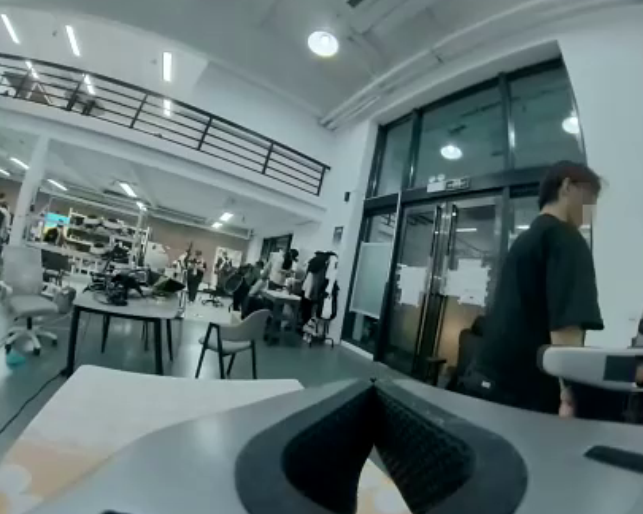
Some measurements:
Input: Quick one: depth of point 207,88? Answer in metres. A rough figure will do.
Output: 3.5
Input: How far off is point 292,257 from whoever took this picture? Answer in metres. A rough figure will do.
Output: 4.0
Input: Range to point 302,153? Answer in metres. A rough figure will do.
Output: 4.4
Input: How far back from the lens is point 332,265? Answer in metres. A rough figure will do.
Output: 3.6
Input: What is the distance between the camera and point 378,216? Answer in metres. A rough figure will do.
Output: 3.8
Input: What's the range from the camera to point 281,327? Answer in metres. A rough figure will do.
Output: 3.8
